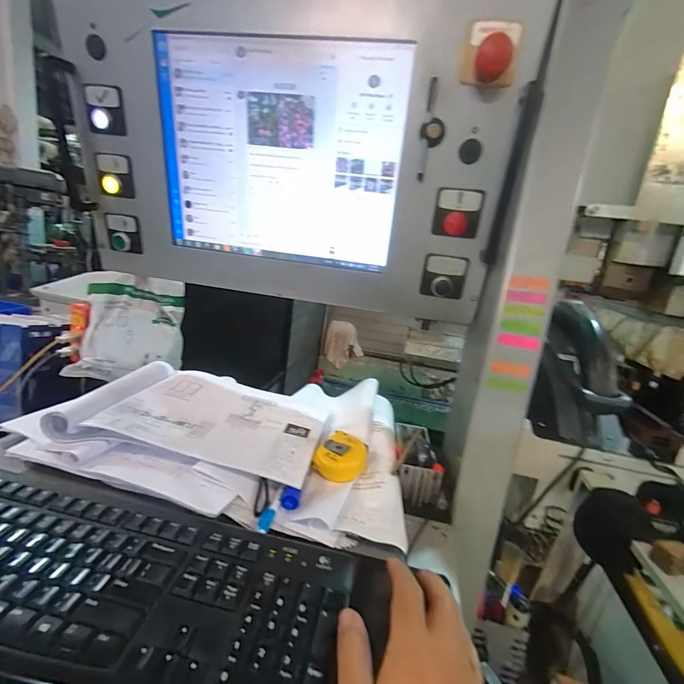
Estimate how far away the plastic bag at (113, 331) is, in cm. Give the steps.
Edges: (31, 292), (185, 292)
Real size ~ 34.5 cm
Size in pixels = 185 - 31 = 154 px
Focal length ~ 360 px
Distance = focal length * real size / size in pixels = 360 * 34.5 / 154 = 80.6 cm
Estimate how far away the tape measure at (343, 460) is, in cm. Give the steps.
Edges: (311, 459), (367, 459)
Real size ~ 7.6 cm
Size in pixels = 367 - 311 = 56 px
Distance = focal length * real size / size in pixels = 360 * 7.6 / 56 = 48.9 cm
